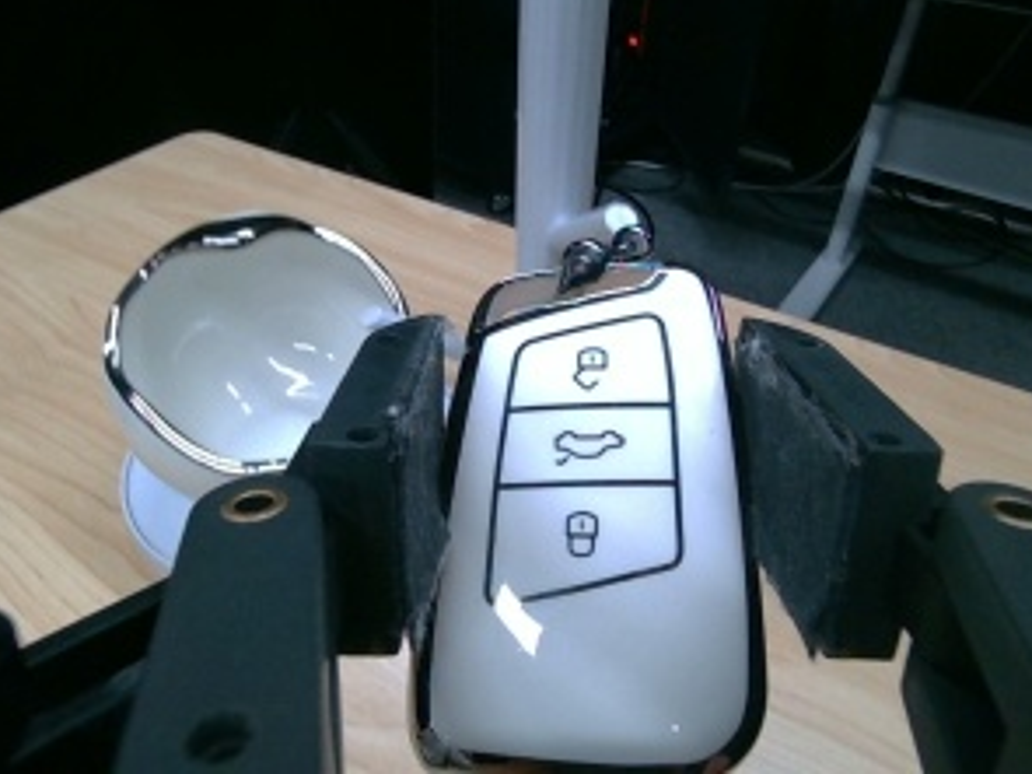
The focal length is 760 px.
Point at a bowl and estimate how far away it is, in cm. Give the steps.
Location: (246, 344)
Opposite edges: (119, 484), (322, 229)
Apparent size = sqrt((322 - 119)^2 + (484 - 229)^2) = 326 px
Real size: about 16.0 cm
Depth = focal length * real size / apparent size = 760 * 16.0 / 326 = 37.3 cm
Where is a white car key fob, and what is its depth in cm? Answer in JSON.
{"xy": [592, 548], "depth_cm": 8.7}
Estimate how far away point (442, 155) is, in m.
1.456
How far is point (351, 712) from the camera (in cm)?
29.3
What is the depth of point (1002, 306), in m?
1.578
